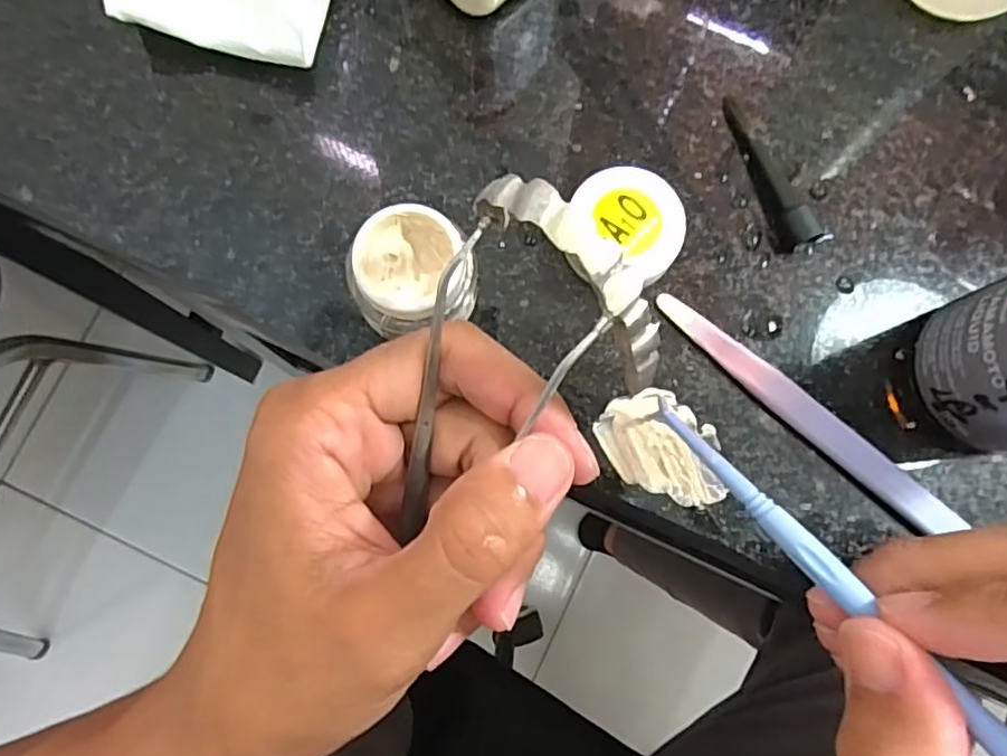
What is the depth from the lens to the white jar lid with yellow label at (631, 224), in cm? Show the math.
Edge pixels: (588, 177), (670, 266)
Actual span across the line of sight: about 3.3 cm
Span in pixels = sqrt((670 - 588)^2 + (266 - 177)^2) = 121 px
Focal length: about 640 px
Distance = focal length * actual span / span in pixels = 640 * 3.3 / 121 = 17.5 cm
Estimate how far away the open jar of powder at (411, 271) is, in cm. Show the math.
Edge pixels: (401, 203), (401, 335)
Actual span across the line of sight: about 3.5 cm
Span in pixels = 335 - 203 = 132 px
Distance = focal length * actual span / span in pixels = 640 * 3.5 / 132 = 17.0 cm
